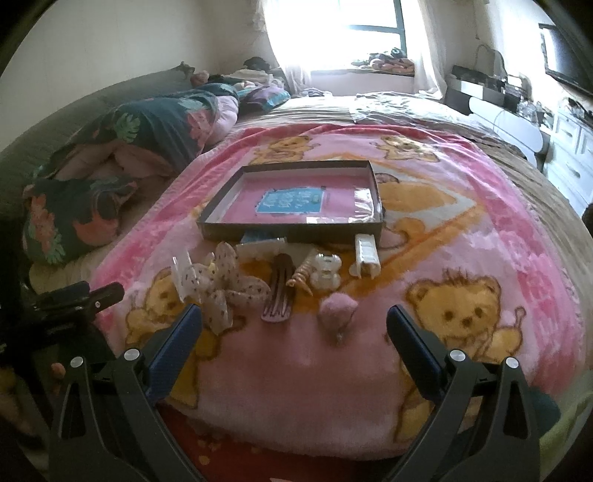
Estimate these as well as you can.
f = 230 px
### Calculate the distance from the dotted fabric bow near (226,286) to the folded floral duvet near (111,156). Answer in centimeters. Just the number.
70.6

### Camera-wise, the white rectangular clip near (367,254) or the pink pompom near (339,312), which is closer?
pink pompom

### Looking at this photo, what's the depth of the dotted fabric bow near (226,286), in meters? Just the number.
0.266

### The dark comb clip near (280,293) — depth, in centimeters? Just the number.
26.6

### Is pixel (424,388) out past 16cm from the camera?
No.

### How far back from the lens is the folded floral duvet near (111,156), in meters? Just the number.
0.549

